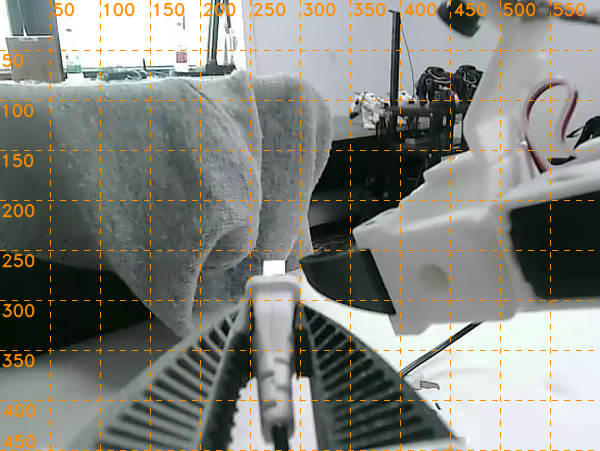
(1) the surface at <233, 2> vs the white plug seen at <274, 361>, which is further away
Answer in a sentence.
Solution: It would be the surface at <233, 2>.
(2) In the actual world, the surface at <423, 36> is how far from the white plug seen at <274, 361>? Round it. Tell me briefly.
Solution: Just about 3.2 metres.
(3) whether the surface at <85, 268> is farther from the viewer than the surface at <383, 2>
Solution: No.
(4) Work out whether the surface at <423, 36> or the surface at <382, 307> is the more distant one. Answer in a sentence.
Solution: I think the surface at <423, 36>.
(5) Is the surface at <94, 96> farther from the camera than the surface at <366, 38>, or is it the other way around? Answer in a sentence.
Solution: The more distant is the surface at <366, 38>.
